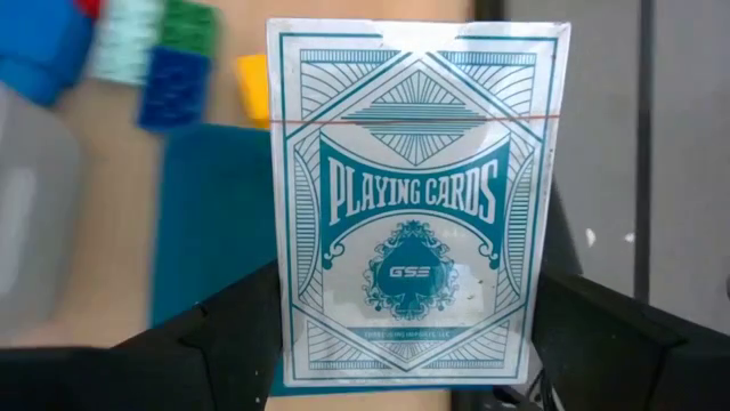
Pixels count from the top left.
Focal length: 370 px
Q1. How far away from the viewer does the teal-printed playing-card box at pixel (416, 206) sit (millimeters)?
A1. 87

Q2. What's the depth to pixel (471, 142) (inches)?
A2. 3.3

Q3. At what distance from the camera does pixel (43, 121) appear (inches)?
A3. 7.1

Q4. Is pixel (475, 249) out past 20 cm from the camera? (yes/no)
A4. no

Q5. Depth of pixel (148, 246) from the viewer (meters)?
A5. 0.223

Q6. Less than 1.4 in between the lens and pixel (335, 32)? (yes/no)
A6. no

